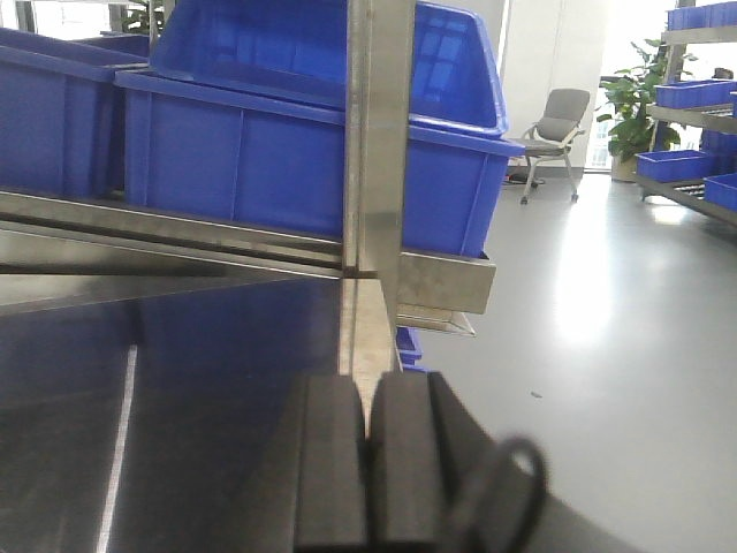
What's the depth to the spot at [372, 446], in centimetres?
approximately 9.4 centimetres
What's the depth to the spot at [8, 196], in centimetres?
approximately 63.1 centimetres
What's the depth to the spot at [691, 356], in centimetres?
approximately 225.9 centimetres
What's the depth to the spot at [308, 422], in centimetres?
approximately 9.6 centimetres
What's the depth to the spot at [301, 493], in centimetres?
approximately 8.1 centimetres
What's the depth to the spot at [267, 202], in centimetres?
approximately 68.4 centimetres
